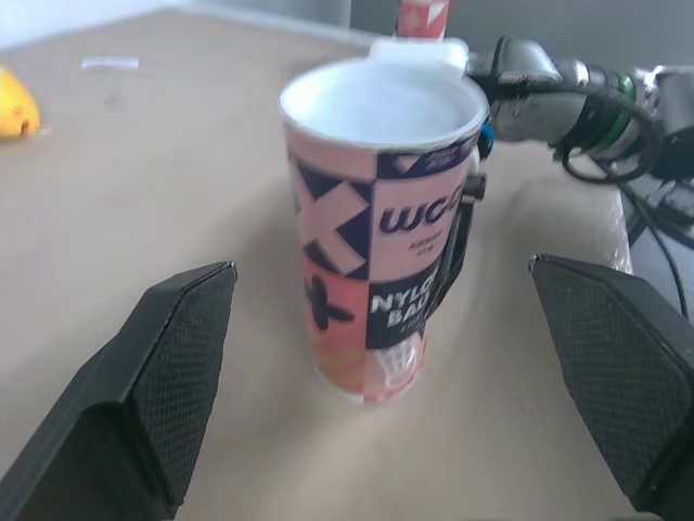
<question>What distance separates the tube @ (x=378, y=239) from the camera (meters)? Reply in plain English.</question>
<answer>It's 0.151 m away.</answer>
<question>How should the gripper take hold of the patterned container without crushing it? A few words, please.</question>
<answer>Gently, around its sides</answer>
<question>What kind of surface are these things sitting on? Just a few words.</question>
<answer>A plain beige-grey tabletop</answer>
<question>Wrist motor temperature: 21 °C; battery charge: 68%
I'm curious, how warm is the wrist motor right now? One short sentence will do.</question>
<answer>The wrist motor is at 21 °C.</answer>
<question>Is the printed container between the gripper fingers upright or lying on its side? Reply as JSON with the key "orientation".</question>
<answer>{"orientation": "upright"}</answer>
